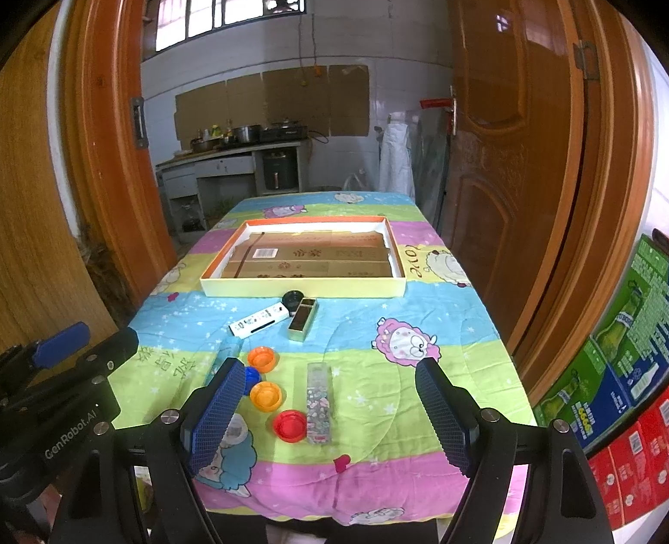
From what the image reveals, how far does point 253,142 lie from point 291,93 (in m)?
0.63

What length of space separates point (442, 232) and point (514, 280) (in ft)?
2.46

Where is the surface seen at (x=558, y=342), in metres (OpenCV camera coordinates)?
(0.521, 0.151, 0.438)

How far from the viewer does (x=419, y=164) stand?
1682 millimetres

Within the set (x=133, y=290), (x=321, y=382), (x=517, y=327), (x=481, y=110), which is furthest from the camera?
(x=481, y=110)

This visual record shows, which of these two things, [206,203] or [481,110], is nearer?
[481,110]

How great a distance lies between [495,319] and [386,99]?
1.98 meters

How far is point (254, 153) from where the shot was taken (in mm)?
1671

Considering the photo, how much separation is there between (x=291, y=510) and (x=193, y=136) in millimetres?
2723

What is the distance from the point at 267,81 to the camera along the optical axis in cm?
179.8

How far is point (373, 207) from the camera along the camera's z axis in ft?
2.27

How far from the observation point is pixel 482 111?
69.5 centimetres

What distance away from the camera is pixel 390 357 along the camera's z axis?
27.5 cm

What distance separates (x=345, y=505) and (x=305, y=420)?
86 mm

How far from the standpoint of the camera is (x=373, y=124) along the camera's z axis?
6.538 feet

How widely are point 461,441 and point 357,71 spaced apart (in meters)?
2.41

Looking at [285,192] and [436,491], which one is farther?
[285,192]

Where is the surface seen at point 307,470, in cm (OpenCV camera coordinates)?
(-2.2, 16.0, 17.2)

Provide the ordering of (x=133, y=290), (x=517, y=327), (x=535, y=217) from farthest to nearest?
(x=517, y=327) → (x=535, y=217) → (x=133, y=290)

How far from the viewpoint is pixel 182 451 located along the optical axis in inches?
2.28

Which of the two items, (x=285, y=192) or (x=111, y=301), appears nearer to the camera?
(x=111, y=301)

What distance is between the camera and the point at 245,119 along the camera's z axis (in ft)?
6.49

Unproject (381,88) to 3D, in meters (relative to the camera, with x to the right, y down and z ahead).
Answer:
(0.392, -1.536, 1.822)
